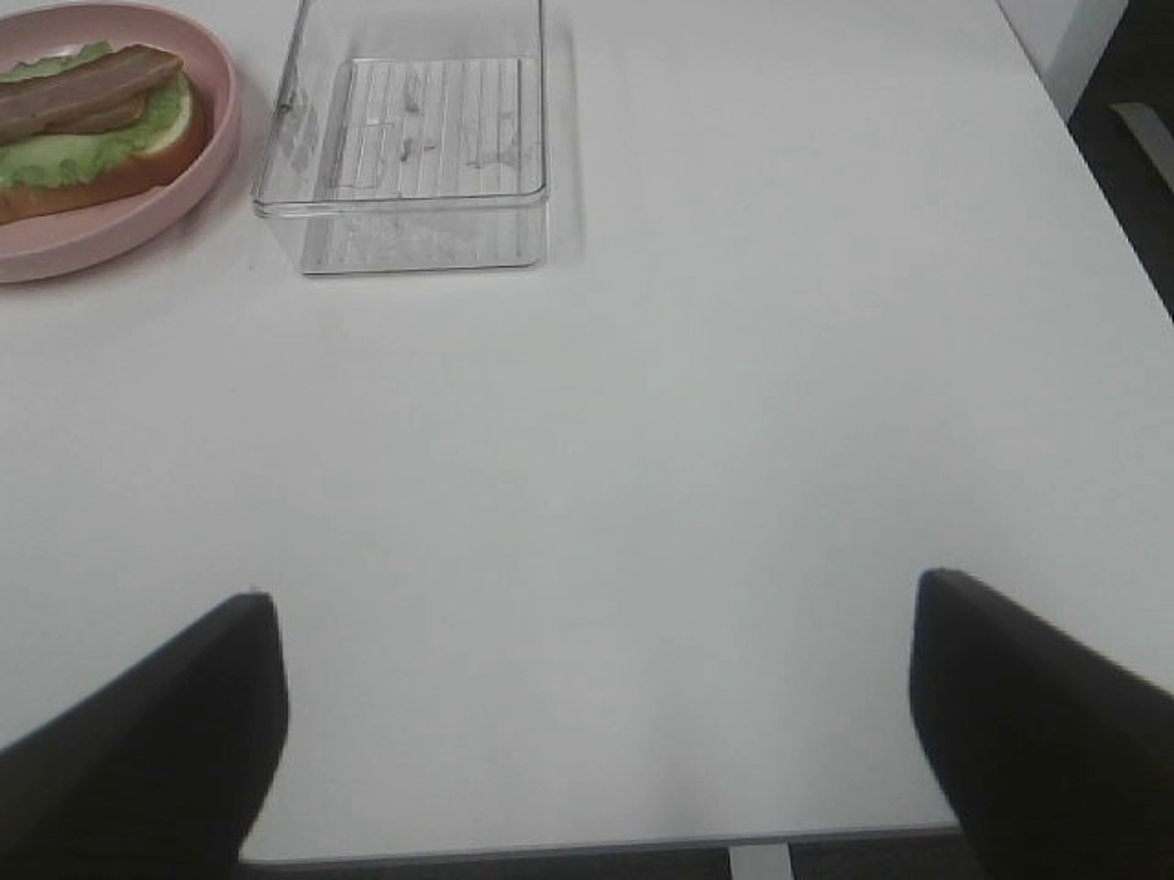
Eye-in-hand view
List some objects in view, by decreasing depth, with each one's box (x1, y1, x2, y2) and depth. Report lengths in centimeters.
clear plastic container: [253, 0, 547, 273], 50.5 cm
sandwich: [0, 42, 207, 224], 46.7 cm
pink plate: [0, 2, 240, 282], 42.3 cm

